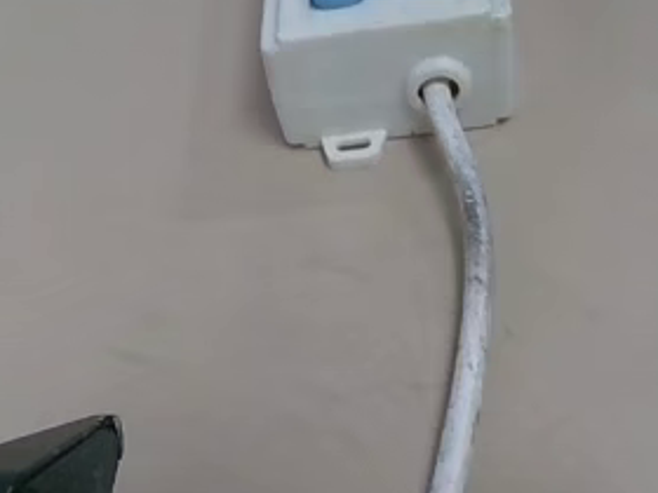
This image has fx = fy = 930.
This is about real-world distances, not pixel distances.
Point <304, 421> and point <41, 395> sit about 6.4 cm from each other.
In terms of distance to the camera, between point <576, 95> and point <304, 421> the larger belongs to point <576, 95>.
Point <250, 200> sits 23.6 cm from the camera.
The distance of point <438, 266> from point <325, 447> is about 5.0 cm.
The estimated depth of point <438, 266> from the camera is 21.0 cm.
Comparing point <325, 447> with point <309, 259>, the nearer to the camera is point <325, 447>.
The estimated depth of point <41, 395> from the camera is 21.1 cm.
